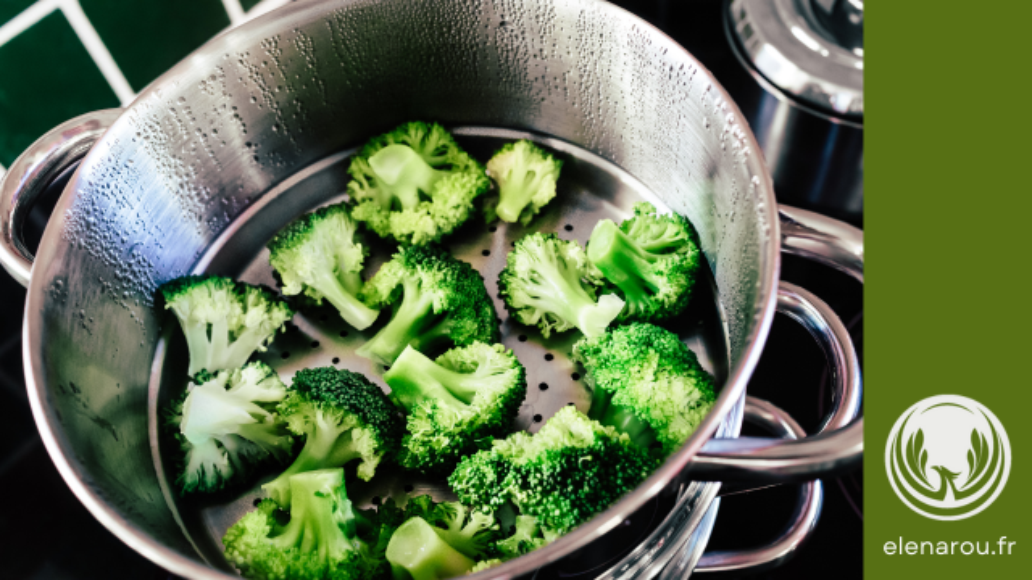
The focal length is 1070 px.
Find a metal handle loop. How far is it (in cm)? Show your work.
Position in the image: (837, 355)
Endpoints: (779, 480), (837, 223)
Apparent size = √((837 − 779)² + (480 − 223)²) = 263 px
Actual size ≈ 8.1 cm
Distance from the camera = focal length × actual size ÷ apparent size = 1070 × 8.1 ÷ 263 = 33.0 cm
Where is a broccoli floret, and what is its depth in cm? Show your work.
Position in the image: (555, 471)
Endpoints: (449, 484), (655, 459)
Apparent size = √((655 − 449)² + (484 − 459)²) = 208 px
Actual size ≈ 6.5 cm
Distance from the camera = focal length × actual size ÷ apparent size = 1070 × 6.5 ÷ 208 = 33.4 cm
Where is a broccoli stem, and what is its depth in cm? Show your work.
Position in the image: (316, 456)
Endpoints: (270, 497), (352, 427)
Apparent size = √((352 − 270)² + (497 − 427)²) = 108 px
Actual size ≈ 3.6 cm
Distance from the camera = focal length × actual size ÷ apparent size = 1070 × 3.6 ÷ 108 = 35.7 cm
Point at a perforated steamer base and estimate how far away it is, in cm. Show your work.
Position in the image: (342, 340)
Endpoints: (153, 413), (666, 210)
Apparent size = √((666 − 153)² + (413 − 210)²) = 552 px
Actual size ≈ 21.1 cm
Distance from the camera = focal length × actual size ÷ apparent size = 1070 × 21.1 ÷ 552 = 40.9 cm
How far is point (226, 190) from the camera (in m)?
0.43
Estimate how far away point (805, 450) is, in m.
0.29
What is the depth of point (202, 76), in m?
0.39
